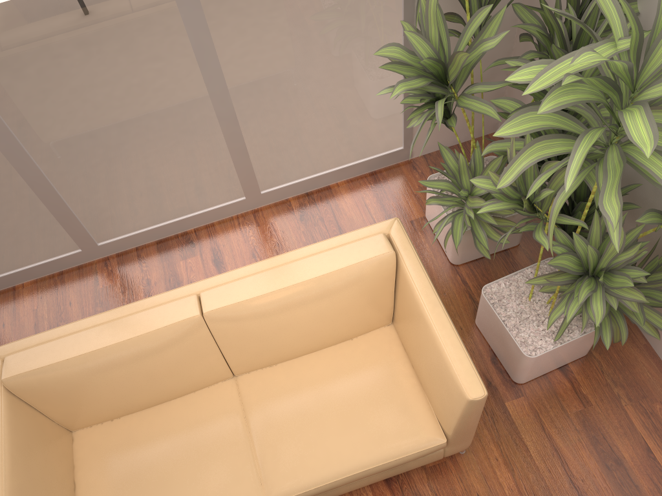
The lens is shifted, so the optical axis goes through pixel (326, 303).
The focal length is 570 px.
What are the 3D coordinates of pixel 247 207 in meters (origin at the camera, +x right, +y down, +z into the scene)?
(-0.49, -0.59, 3.52)

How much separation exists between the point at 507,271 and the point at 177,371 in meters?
1.84

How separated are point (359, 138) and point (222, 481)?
6.82 ft

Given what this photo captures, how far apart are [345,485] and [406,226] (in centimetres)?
162

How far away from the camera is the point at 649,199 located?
8.14 ft

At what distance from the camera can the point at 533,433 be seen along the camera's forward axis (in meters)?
2.66

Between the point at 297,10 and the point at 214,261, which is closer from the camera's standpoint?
the point at 297,10

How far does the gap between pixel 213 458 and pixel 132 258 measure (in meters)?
1.62

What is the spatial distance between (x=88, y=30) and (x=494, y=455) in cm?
257

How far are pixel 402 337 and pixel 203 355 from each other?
0.86 metres

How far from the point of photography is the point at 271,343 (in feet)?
7.90

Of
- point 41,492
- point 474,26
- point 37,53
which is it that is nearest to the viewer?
point 474,26

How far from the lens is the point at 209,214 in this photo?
3466 mm

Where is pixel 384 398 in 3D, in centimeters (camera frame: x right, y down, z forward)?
(24, 40, 239)

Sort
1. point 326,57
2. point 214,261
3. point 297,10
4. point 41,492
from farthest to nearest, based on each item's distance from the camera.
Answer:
point 214,261
point 326,57
point 297,10
point 41,492

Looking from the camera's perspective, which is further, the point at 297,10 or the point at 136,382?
the point at 297,10

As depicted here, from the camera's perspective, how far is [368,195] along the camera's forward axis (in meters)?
3.52

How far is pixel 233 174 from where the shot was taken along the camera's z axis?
129 inches

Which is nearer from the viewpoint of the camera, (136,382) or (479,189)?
(136,382)

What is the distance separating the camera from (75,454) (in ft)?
8.04

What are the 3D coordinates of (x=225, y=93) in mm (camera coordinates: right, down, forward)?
(-499, -1041, 2824)

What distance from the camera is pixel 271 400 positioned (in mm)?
2457

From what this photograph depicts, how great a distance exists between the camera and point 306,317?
235 cm
